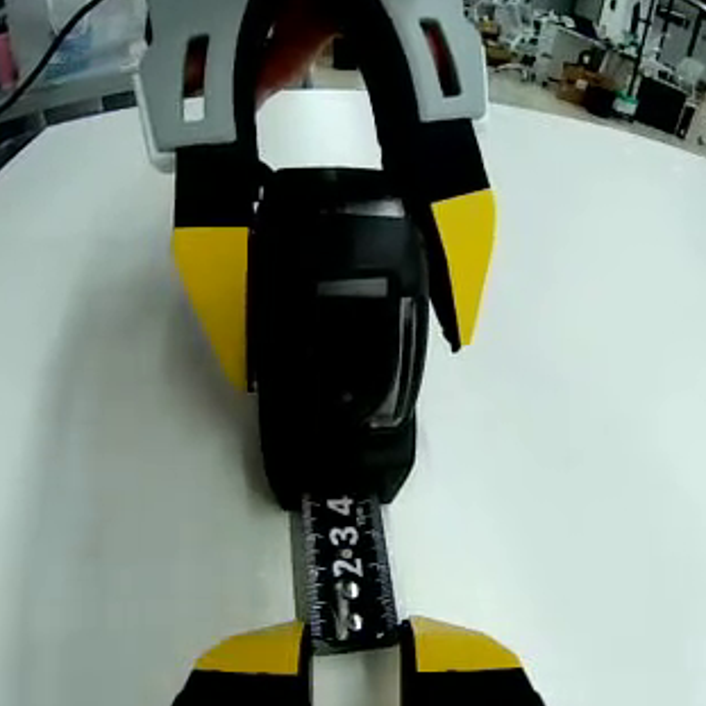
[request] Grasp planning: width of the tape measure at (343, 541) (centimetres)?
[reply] 2.3 cm
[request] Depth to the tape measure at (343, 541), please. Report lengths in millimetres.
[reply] 129 mm
